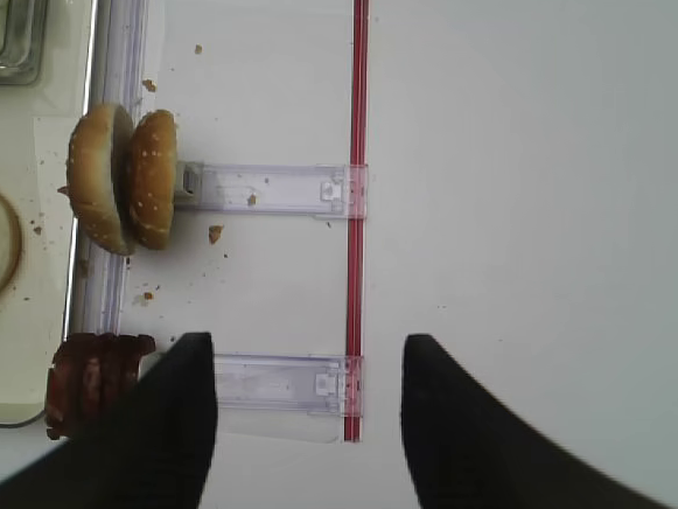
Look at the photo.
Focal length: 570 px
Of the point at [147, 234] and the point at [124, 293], the point at [147, 234] is higher.
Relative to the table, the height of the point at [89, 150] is 9.6 centimeters.
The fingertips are 26.8 centimeters off the table.
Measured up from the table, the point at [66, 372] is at 6.7 centimeters.
